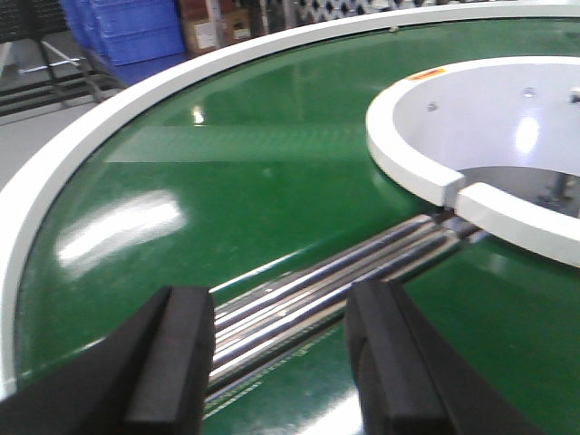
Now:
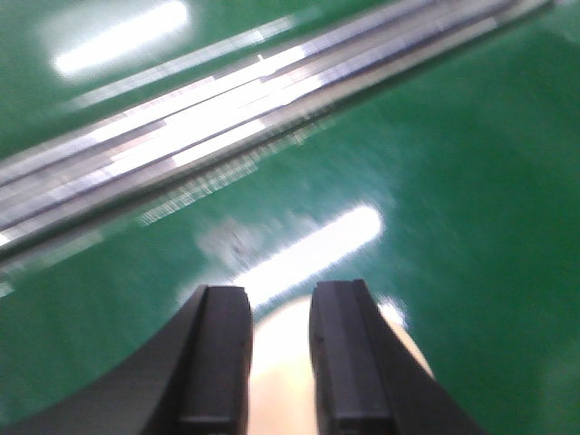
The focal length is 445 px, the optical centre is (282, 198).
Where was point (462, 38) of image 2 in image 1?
[406, 273]
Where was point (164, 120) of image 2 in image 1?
hidden
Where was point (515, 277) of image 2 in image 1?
out of view
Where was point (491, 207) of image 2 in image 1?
hidden
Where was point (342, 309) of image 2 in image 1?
on the gripper
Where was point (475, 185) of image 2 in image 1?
hidden
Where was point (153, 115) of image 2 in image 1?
hidden
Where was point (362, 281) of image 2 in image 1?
on the gripper
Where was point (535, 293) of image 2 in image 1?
out of view
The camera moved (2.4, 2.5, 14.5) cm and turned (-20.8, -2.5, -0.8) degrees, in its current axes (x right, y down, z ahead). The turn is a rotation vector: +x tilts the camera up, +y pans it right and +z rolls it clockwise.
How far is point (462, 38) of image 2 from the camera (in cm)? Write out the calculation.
Same point in image 1: (406, 273)
Lens distortion: small
Without the rotation = (406, 273) rotated by (20.8, 2.5, 0.8) degrees = (428, 111)
Disparity in y = 111 - 38 = 73 px
Pixels from centre = 111 - 198 = -87 px
Depth = (focal length * move down - pixels from centre * move ahead) / disparity = (445 * 2.5 - (-87) * 14.5) / 73 = (1112.5 - (-1261.5)) / 73 = 2374 / 73 = 32.5 cm
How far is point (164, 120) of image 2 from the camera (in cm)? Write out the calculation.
Same point in image 1: hidden, so can't triangulate
Depth by eye ~ 31.5 cm
